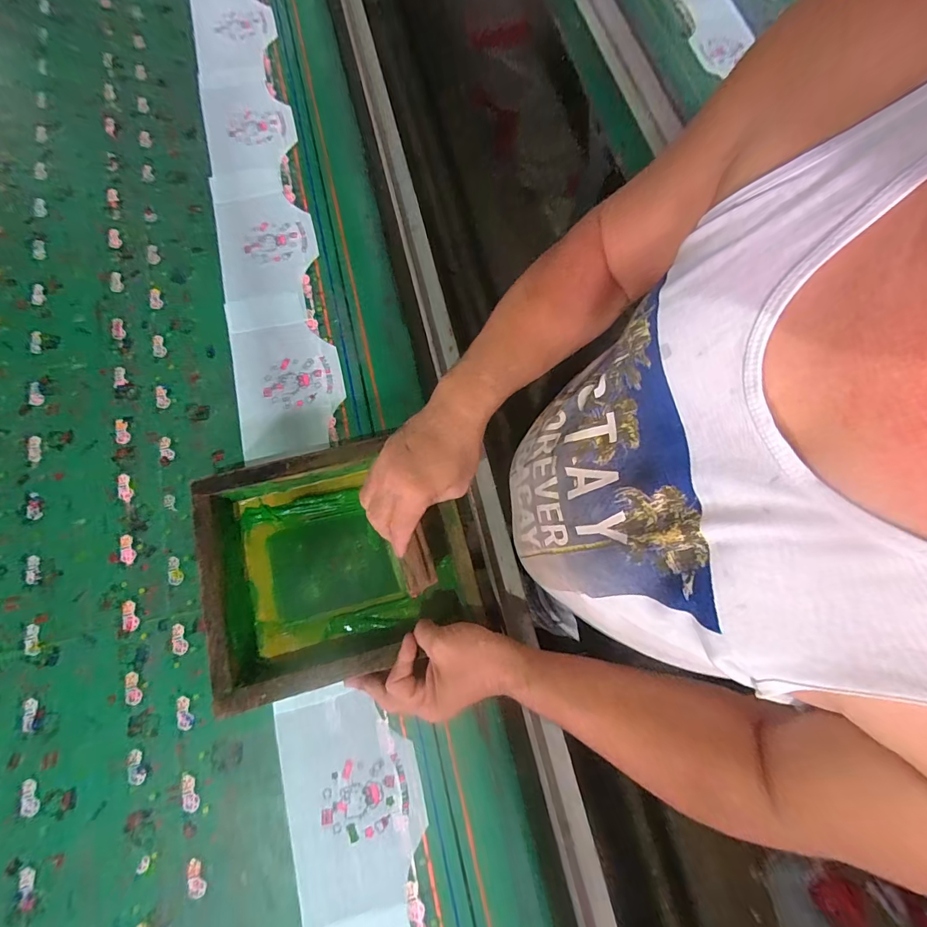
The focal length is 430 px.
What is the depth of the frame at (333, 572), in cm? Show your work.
Opposite edges: (201, 601), (464, 527)
Physical size ~ 31.3 cm
Size in the image = sqrt((464 - 201)**2 + (601 - 527)**2) = 273 px
Depth = focal length * physical size / size in the image = 430 * 31.3 / 273 = 49.3 cm
